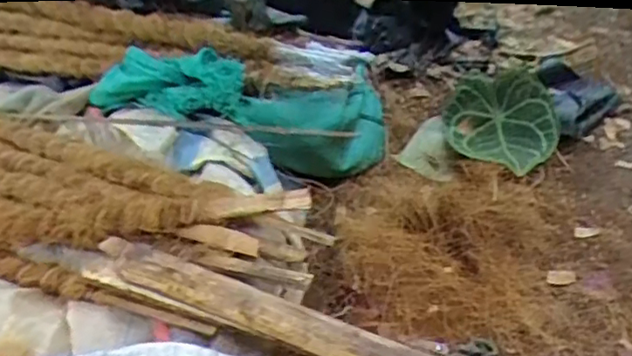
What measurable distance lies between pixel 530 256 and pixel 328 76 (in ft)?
1.188

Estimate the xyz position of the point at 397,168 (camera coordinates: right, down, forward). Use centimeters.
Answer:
(12.8, -1.4, 94.8)

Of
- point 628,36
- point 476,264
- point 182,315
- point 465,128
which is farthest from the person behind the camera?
point 628,36

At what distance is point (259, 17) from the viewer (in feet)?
2.859

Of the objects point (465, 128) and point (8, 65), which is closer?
point (8, 65)

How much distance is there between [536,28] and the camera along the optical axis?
1.318m

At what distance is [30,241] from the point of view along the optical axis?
65.9 centimetres

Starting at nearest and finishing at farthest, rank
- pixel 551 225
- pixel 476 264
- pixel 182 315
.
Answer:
1. pixel 182 315
2. pixel 476 264
3. pixel 551 225

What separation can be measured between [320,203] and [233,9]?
0.315 meters

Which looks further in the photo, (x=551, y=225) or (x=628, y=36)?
(x=628, y=36)

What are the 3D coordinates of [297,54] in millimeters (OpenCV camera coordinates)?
(-26, -170, 834)

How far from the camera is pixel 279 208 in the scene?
0.654m

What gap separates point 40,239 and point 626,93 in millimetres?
976

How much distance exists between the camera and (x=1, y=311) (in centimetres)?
61.7

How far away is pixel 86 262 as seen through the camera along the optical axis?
2.093ft

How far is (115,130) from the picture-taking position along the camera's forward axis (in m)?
0.756

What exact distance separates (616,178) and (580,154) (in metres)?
0.071

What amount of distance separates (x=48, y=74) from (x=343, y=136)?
0.435m

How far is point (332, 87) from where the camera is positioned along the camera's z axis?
792 millimetres

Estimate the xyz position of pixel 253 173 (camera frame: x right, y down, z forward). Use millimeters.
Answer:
(-77, -6, 743)

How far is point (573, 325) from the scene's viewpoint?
0.711 m

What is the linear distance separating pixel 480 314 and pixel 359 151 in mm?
290

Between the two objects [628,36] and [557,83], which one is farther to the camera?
[628,36]
